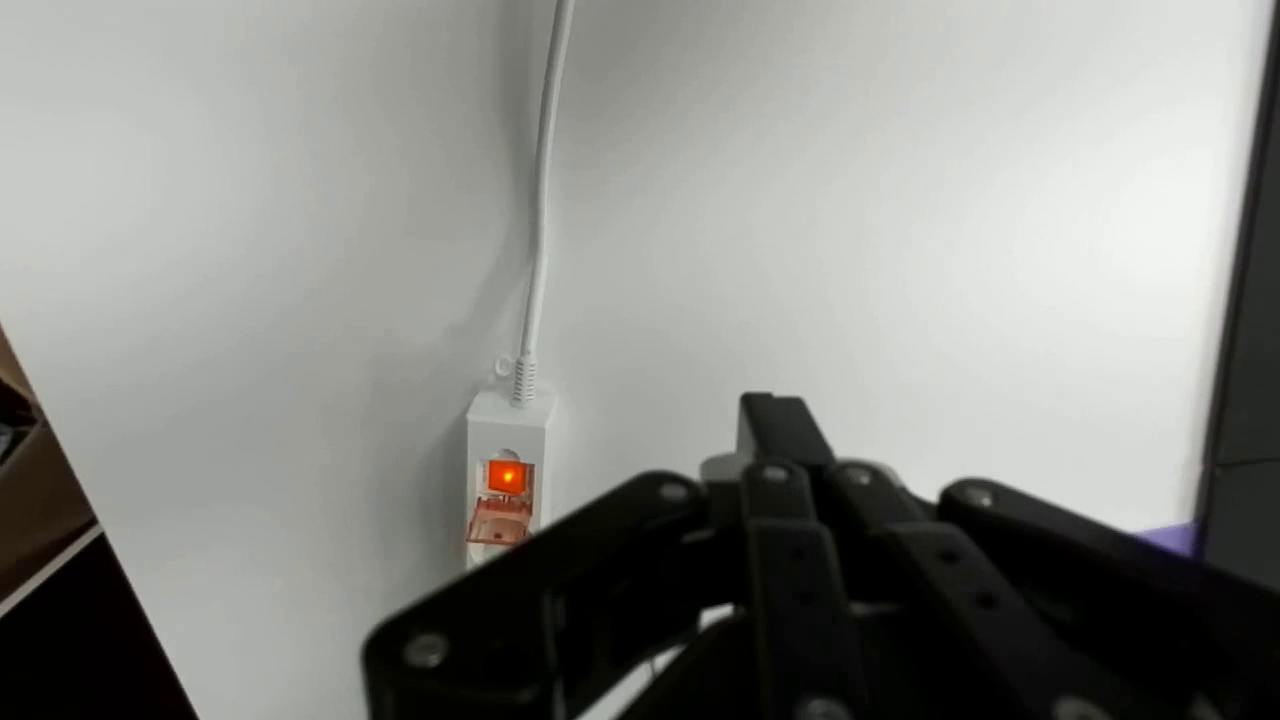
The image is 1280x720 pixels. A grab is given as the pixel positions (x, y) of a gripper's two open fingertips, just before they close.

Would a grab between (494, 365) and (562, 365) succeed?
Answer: Yes

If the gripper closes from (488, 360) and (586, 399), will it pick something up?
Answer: Yes

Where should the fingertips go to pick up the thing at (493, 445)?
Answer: [[460, 392], [572, 416]]

